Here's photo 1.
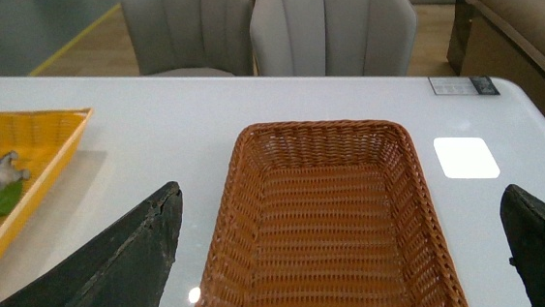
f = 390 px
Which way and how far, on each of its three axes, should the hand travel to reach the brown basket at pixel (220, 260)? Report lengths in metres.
Left: 0.099 meters, down: 0.259 meters and forward: 0.184 meters
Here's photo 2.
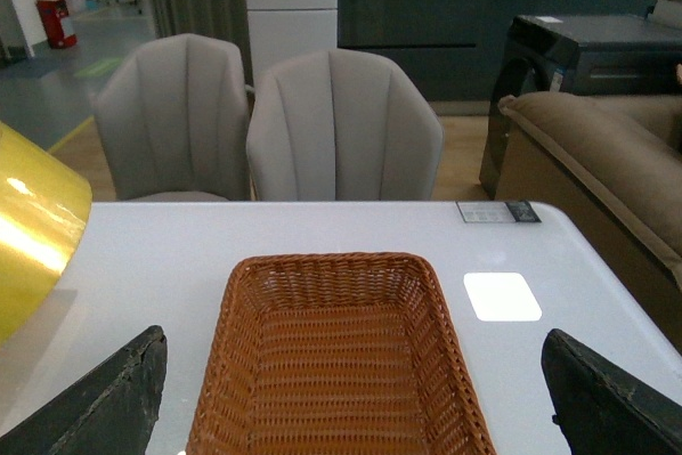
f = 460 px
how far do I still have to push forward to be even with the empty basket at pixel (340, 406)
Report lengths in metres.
0.236 meters
